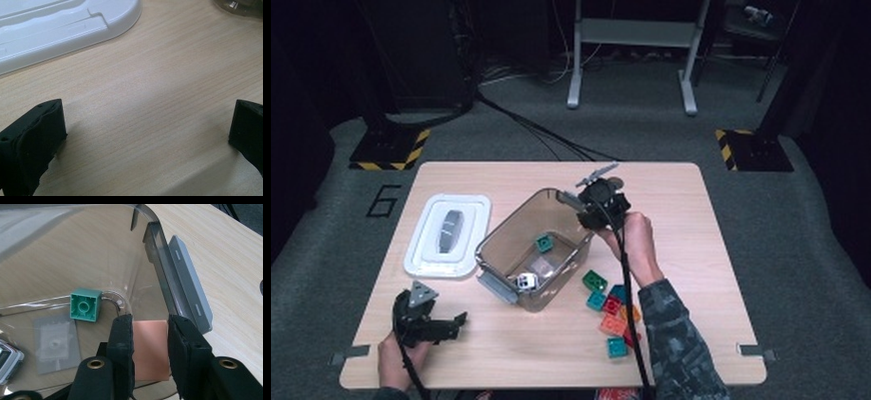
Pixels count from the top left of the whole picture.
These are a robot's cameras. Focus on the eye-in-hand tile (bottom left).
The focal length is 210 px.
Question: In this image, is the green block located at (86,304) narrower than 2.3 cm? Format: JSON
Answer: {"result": false}

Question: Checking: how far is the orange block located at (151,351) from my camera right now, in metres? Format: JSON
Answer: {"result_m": 0.108}

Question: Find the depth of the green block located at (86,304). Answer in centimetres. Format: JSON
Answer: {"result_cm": 25.4}

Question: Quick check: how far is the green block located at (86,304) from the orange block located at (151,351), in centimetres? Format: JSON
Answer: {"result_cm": 16.4}

